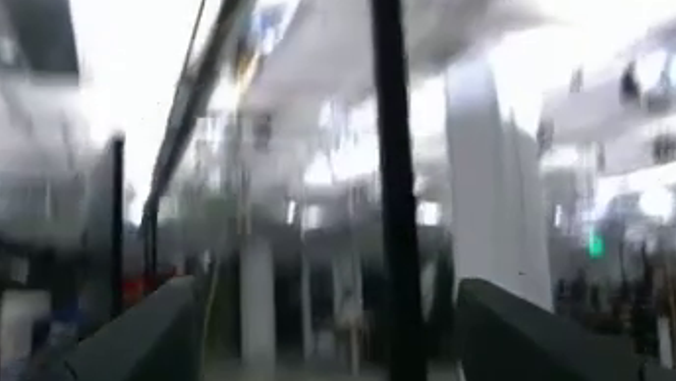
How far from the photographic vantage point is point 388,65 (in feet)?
2.495

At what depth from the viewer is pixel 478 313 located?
0.324 feet

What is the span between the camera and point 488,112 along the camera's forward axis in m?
3.466

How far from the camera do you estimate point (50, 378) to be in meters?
0.066

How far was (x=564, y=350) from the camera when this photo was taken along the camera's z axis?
8.0cm
